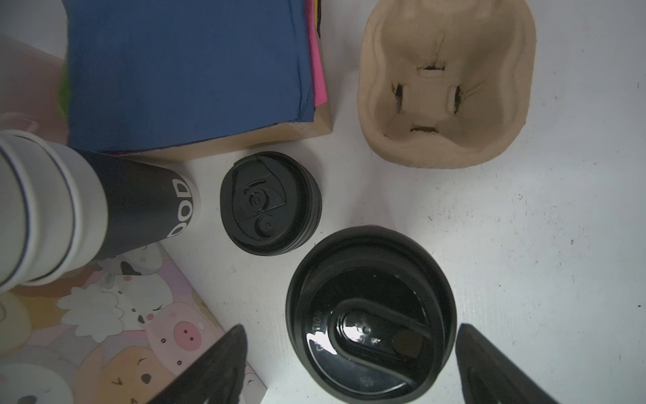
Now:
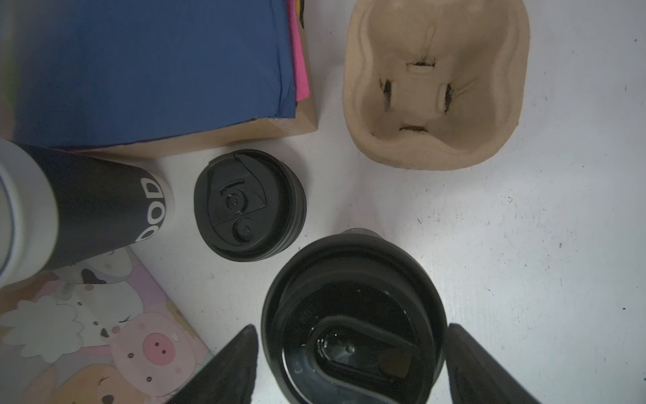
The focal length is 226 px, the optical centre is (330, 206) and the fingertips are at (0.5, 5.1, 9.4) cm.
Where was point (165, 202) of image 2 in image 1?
[193, 201]
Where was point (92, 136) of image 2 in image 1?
[133, 141]
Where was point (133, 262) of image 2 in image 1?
[163, 257]
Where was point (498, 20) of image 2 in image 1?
[504, 25]
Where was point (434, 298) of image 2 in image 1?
[442, 283]
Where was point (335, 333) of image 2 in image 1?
[353, 315]
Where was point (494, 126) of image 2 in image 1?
[501, 125]
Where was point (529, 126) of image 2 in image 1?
[537, 125]
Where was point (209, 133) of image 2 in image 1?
[234, 137]
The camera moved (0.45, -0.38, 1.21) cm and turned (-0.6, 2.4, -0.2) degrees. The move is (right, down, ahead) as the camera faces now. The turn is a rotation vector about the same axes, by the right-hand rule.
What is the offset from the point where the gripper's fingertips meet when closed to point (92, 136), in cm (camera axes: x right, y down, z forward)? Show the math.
Same point in image 1: (133, 141)
Lens distortion: small
Without the rotation = (133, 141) rotated by (0.6, -2.4, 0.2) degrees = (115, 135)
Disparity in x = 115 − 92 = 23 px
Pixels from centre = 115 − 330 = -215 px
Depth = (focal length × move right − pixels from centre × move ahead) ÷ disparity = (226 × 0.45 − (-215) × 1.21) ÷ 23 = (101.7 − (-260.15)) ÷ 23 = 361.85 ÷ 23 = 15.7 cm
Right of the camera ≈ -16.6 cm
Down from the camera ≈ -4.5 cm
From the fingertips = (right, down, depth) − fingertips = (-16.6, -4.5, 15.7) − (0.5, 5.1, 9.4) = (-17.1, -9.6, 6.3) cm
Would closing now pinch that exact spot? no
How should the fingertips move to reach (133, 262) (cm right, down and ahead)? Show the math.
Same point in image 1: (163, 257)
Lens distortion: small
Without the rotation = (163, 257) rotated by (0.6, -2.4, 0.2) degrees = (148, 256)
Disparity in x = 148 − 133 = 15 px
Pixels from centre = 148 − 330 = -182 px
Depth = (focal length × move right − pixels from centre × move ahead) ÷ disparity = (226 × 0.45 − (-182) × 1.21) ÷ 15 = (101.7 − (-220.22)) ÷ 15 = 321.92 ÷ 15 = 21.5 cm
Right of the camera ≈ -18.9 cm
Down from the camera ≈ 5.0 cm
From the fingertips = (right, down, depth) − fingertips = (-18.9, 5.0, 21.5) − (0.5, 5.1, 9.4) = (-19.4, -0.1, 12.1) cm
Would closing now pinch that exact spot? no
